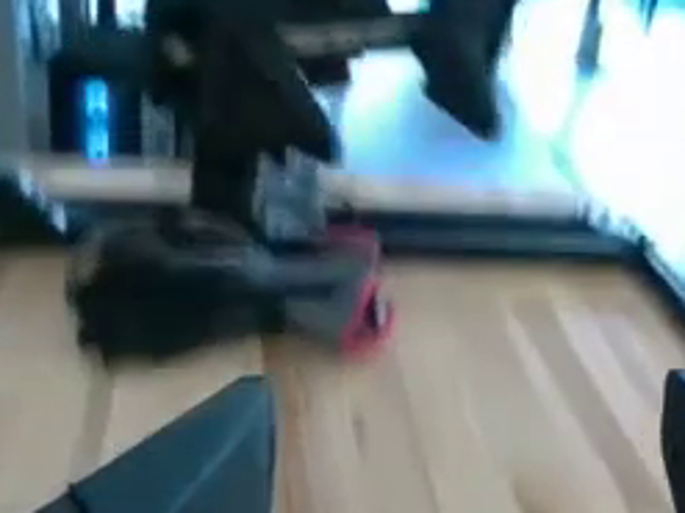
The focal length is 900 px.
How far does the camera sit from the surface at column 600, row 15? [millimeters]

about 2632 millimeters

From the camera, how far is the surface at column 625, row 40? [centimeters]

about 266.9 centimeters

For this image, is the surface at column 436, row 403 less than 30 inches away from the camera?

yep

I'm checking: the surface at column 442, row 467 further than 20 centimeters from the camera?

yep

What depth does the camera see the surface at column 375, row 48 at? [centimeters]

about 43.8 centimeters

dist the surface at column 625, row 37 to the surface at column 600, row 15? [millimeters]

about 104 millimeters

